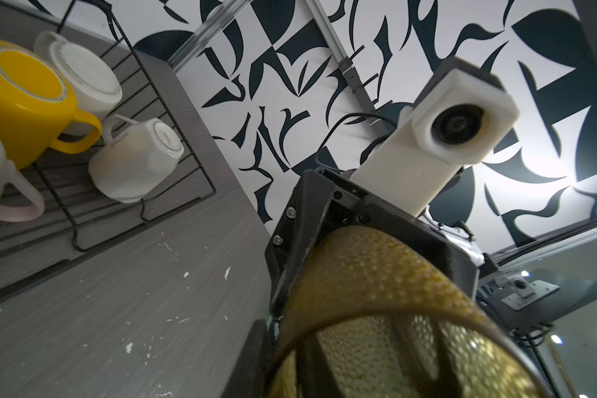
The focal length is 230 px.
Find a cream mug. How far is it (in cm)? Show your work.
Location: (137, 159)
Endpoints: (120, 201), (149, 119)
Size in pixels = √((149 − 120)² + (201 − 119)²) = 87 px
Actual size ≈ 12.0 cm
Depth = focal length × actual size / size in pixels = 230 × 12.0 / 87 = 31.7 cm
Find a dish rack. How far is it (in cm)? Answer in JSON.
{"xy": [84, 210], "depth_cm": 32.2}
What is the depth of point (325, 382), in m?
0.062
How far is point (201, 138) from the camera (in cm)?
68.7
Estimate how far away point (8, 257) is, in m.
0.241
